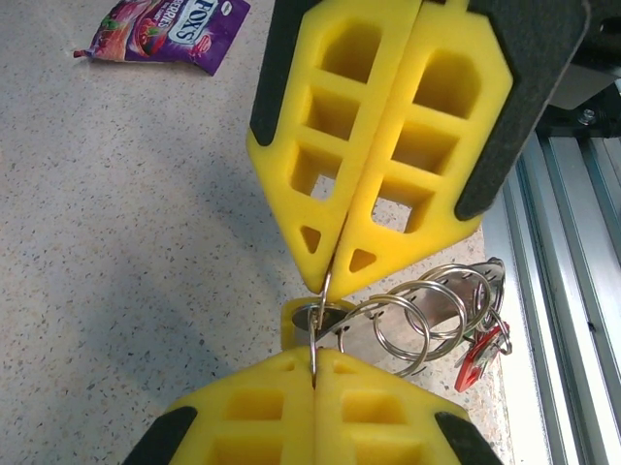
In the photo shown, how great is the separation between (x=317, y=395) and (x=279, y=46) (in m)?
0.07

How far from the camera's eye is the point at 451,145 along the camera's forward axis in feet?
0.23

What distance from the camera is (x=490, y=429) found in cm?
20.7

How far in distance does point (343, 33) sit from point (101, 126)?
0.38m

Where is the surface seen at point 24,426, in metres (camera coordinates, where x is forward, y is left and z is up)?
(0.231, 0.177, -0.121)

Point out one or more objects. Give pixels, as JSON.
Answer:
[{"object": "red key", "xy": [475, 356]}, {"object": "keyring", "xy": [317, 320]}]

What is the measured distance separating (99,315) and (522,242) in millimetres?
306

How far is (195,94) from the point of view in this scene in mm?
384

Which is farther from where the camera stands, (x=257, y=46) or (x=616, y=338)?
(x=257, y=46)

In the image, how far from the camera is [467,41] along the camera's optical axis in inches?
2.47

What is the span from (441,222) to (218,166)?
282 millimetres

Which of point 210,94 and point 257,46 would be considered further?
point 257,46

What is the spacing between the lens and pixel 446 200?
72 millimetres

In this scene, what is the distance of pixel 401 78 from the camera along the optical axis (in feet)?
0.22

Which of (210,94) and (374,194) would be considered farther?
(210,94)

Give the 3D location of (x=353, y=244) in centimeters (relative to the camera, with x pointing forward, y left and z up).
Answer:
(7.9, -0.9, -0.3)

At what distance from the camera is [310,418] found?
0.207 ft

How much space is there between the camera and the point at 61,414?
23.3cm
